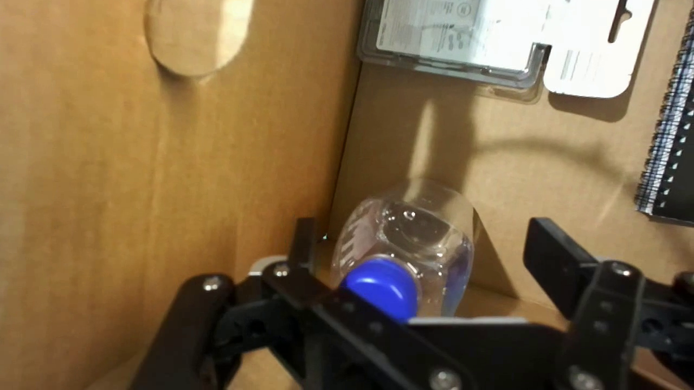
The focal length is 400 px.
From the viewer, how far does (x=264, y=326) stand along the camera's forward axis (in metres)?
0.12

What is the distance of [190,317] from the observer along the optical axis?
0.310 ft

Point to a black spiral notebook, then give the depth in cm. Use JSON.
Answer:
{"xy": [678, 157], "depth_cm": 25.1}

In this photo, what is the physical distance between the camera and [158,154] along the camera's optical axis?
5.33 inches

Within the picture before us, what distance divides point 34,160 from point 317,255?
22.1 centimetres

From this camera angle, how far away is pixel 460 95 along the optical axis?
11.47 inches

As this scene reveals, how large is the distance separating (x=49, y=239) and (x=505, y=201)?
271 millimetres

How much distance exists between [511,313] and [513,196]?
0.08 m

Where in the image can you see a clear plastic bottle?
[429,233]

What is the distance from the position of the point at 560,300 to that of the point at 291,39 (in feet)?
0.55

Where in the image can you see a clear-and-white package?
[455,38]

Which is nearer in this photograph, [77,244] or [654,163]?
[77,244]

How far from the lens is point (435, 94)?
29.6cm

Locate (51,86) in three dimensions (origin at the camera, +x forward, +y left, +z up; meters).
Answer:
(0.097, 0.073, 0.027)

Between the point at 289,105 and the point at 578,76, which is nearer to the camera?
the point at 289,105

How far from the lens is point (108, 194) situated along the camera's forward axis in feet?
0.40

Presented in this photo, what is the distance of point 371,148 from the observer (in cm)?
31.6

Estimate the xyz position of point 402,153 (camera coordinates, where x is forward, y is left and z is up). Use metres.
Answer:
(0.310, -0.041, 0.033)

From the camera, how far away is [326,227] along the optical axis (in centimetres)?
33.3

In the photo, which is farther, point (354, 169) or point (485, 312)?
point (354, 169)
